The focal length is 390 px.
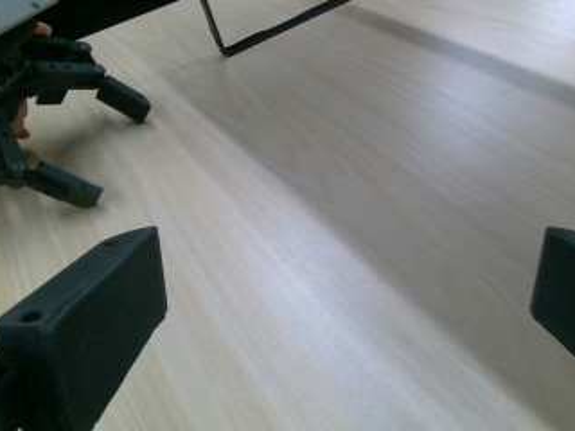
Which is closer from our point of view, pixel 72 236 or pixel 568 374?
pixel 568 374

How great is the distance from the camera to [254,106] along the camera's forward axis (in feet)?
0.991

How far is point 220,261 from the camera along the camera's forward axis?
20.9cm

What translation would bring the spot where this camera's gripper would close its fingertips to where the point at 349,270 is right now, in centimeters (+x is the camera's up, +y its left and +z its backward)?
(-2.1, -1.5, -8.2)

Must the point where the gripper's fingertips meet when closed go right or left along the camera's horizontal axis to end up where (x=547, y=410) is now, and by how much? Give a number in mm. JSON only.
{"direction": "right", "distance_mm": 82}

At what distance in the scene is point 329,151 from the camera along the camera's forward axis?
10.04 inches

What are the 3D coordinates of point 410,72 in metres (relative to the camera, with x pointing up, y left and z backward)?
(0.114, -0.098, -0.305)

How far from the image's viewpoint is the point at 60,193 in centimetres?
23.6

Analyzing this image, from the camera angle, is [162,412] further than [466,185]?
No

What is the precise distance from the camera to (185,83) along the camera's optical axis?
34.0cm

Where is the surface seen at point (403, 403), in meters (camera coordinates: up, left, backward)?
(-0.074, -0.045, -0.150)

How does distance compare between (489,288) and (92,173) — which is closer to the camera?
(489,288)

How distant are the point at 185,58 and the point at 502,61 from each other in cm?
27.6

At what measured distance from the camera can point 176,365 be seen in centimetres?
17.5

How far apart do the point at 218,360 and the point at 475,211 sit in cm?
15.1

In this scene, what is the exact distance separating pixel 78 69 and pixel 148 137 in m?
0.062

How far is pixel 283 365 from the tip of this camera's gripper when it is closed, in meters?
0.082

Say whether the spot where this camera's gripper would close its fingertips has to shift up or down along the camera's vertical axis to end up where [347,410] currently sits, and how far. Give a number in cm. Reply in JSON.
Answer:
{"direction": "down", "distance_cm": 7.0}

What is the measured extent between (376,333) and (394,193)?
87 mm

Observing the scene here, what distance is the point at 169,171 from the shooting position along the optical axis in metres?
0.264

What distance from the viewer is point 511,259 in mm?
183

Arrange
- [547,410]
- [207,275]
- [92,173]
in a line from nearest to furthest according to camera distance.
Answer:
[547,410]
[207,275]
[92,173]

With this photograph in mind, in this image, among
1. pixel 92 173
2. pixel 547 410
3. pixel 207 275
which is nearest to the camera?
pixel 547 410

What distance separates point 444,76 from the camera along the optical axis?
294 millimetres

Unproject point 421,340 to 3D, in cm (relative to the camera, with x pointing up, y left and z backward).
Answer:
(-5.4, -5.8, -16.5)

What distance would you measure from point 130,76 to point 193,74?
61 millimetres

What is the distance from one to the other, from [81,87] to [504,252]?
0.958 feet
